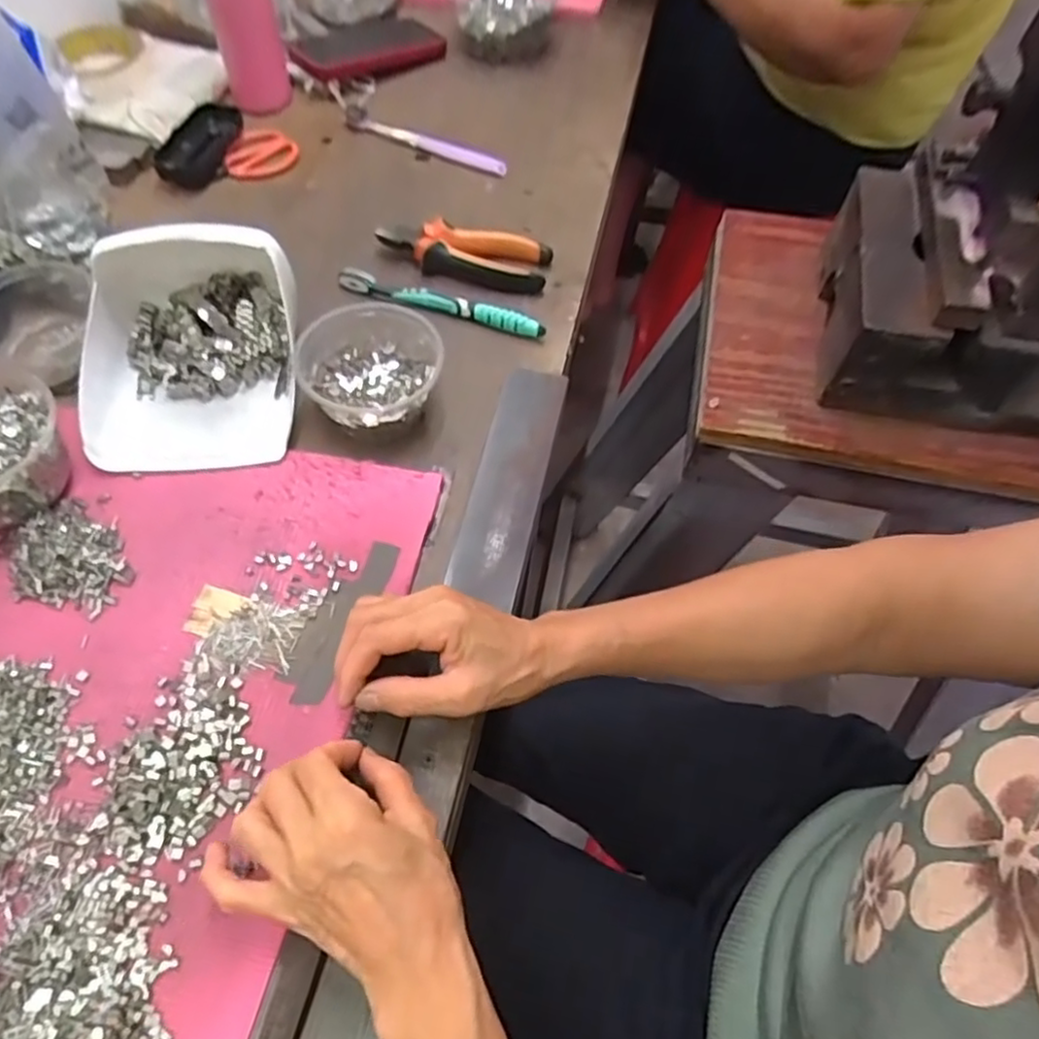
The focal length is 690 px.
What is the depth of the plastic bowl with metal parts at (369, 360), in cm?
51.4
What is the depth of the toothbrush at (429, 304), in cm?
57.8
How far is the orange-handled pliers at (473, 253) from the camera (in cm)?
59.9
